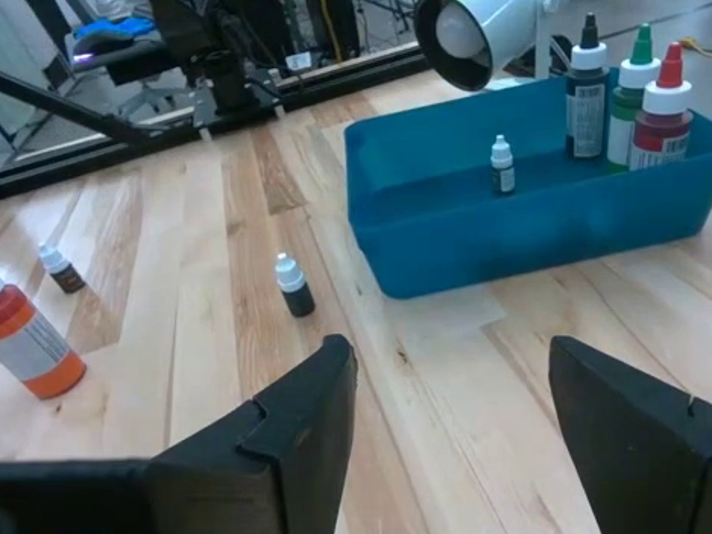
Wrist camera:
1. depth of the surface at column 319, row 328
Use cm. Roughly is fine.
It's about 35 centimeters away.
2. depth of the surface at column 254, row 109
Use cm. Roughly is fine.
It's about 71 centimeters away.
3. depth of the surface at column 290, row 489
Use cm. Roughly is fine.
It's about 6 centimeters away.
4. depth of the surface at column 548, row 437
Use cm. Roughly is fine.
It's about 24 centimeters away.
5. depth of the surface at column 328, row 140
Use cm. Roughly is fine.
It's about 62 centimeters away.
